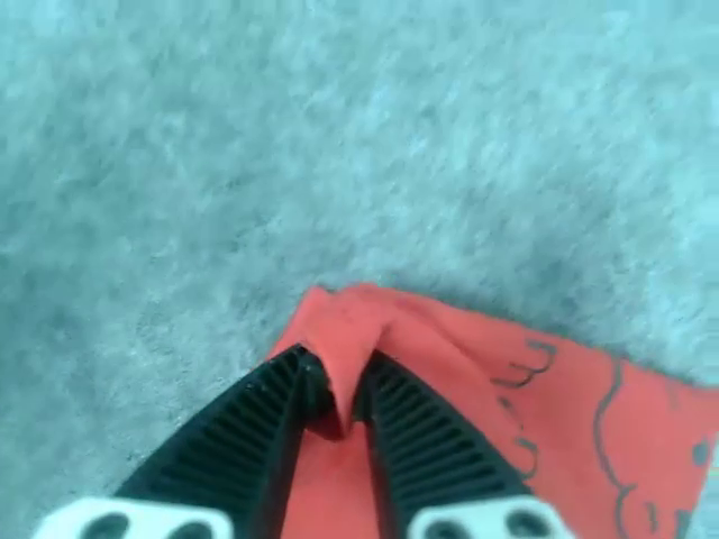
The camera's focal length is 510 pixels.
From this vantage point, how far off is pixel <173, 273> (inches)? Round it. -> 6 inches.
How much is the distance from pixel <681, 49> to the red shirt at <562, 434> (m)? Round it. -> 0.12 meters.
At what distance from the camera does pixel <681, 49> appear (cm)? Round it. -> 16 centimeters.
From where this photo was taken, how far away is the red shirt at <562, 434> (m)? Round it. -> 0.15 meters.
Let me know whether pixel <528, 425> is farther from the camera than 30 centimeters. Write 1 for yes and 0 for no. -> 0
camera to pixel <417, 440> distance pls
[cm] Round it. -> 9 centimeters.
